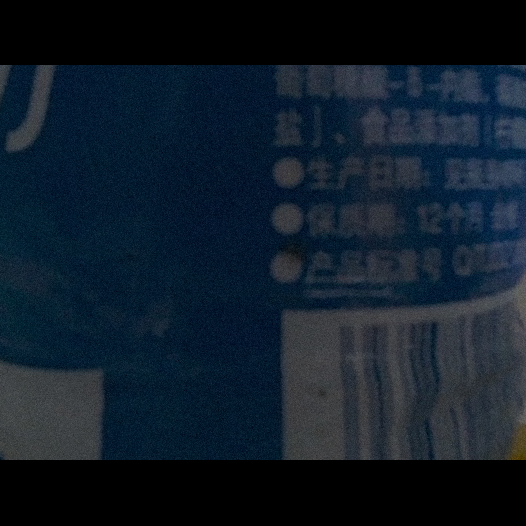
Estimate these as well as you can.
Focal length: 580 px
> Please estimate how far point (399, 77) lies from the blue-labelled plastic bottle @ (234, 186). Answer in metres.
roughly 0.019 m
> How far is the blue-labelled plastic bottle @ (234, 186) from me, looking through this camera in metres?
roughly 0.052 m
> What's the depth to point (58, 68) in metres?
roughly 0.051 m
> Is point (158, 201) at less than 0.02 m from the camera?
no
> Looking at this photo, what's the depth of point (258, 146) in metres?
roughly 0.052 m
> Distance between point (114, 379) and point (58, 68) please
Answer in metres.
roughly 0.029 m
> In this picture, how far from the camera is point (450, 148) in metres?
roughly 0.059 m
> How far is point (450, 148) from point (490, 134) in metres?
roughly 0.006 m
